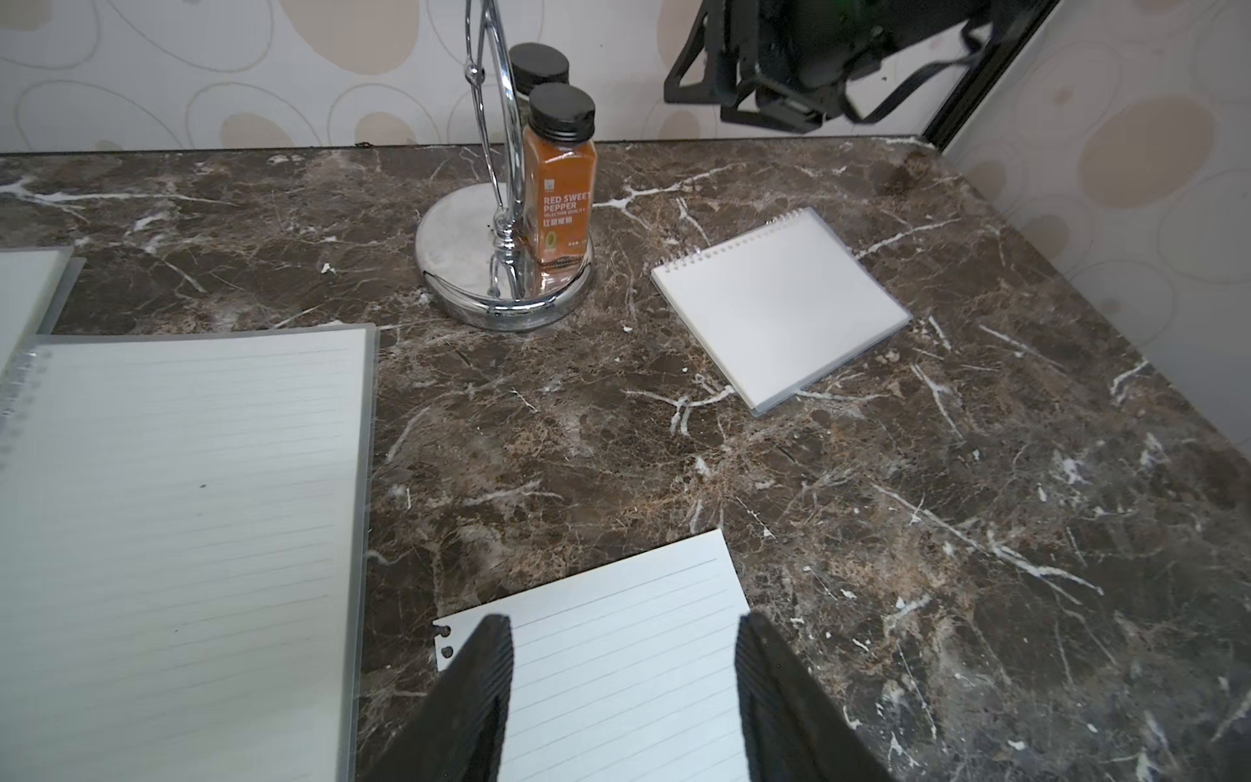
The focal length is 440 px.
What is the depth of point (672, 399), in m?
0.332
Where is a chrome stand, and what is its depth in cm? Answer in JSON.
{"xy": [484, 275], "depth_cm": 33.4}
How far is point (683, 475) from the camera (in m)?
0.303
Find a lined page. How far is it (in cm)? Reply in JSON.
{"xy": [623, 707], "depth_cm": 23.0}
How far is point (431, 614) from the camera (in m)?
0.237
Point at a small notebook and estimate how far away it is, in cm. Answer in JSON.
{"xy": [775, 297], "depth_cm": 40.2}
